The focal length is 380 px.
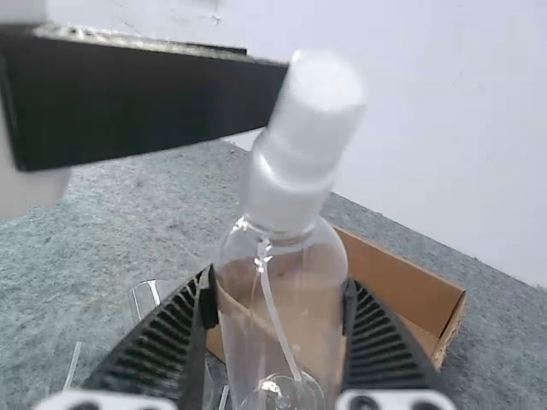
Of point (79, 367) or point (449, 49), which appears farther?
point (449, 49)

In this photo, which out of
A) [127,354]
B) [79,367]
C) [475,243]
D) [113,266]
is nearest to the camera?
[127,354]

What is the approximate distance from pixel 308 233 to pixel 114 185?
0.46 m

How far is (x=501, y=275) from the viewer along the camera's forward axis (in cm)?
47.9

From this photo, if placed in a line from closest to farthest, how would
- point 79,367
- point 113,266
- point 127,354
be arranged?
point 127,354
point 79,367
point 113,266

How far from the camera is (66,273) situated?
346 mm

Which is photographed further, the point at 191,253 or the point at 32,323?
the point at 191,253

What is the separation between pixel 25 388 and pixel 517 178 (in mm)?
499

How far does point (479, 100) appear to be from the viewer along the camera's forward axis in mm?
442

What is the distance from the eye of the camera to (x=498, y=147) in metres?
0.44

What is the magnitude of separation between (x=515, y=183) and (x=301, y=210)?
43.4 centimetres

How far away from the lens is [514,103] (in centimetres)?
42.1

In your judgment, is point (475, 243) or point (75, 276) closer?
point (75, 276)

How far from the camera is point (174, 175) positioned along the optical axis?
22.24 inches

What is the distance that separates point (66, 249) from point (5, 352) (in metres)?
0.13

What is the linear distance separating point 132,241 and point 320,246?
13.34 inches

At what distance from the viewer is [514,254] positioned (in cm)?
47.5

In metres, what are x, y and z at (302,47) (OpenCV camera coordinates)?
(0.032, -0.231, 0.562)

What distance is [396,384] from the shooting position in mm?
83

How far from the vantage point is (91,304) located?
1.048 feet

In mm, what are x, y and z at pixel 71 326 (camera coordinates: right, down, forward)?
(-160, 92, 295)

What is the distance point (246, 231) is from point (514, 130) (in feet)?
1.39

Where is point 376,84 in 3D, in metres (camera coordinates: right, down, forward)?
(0.126, -0.161, 0.512)
